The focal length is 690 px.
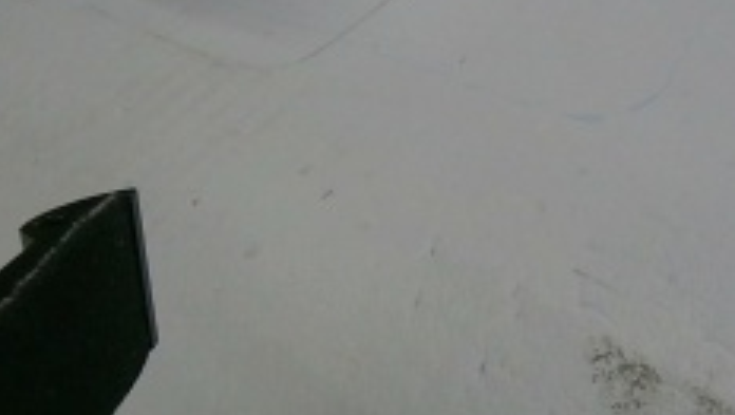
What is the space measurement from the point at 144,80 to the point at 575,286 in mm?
188

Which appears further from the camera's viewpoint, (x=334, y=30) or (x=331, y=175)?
(x=334, y=30)

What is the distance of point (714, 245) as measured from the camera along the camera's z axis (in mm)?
196

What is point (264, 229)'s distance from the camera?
0.22 metres

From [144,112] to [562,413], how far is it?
18.7 cm

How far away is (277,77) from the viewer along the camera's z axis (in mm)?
273

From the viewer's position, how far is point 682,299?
0.606 feet

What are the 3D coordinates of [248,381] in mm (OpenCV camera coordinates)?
(-31, 45, 181)

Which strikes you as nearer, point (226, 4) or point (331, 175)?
point (331, 175)

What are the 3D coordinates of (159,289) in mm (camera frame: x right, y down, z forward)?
(-60, 24, 205)

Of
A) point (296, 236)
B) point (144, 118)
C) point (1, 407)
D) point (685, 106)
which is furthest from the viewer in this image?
point (144, 118)

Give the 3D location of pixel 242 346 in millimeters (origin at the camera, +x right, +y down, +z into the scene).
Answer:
(-34, 37, 188)

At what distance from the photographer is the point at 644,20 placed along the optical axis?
0.28 meters

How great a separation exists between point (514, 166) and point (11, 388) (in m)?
0.18

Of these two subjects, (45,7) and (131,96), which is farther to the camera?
(45,7)

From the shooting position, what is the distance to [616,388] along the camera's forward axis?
6.64 inches

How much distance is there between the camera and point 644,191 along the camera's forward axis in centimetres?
21.3

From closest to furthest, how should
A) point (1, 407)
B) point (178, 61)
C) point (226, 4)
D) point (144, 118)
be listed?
point (1, 407) → point (144, 118) → point (178, 61) → point (226, 4)

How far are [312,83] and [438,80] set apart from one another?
49mm

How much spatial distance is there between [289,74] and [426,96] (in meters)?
0.06

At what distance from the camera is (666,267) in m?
0.19

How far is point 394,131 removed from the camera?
0.801ft

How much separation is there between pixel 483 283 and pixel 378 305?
3.0 cm
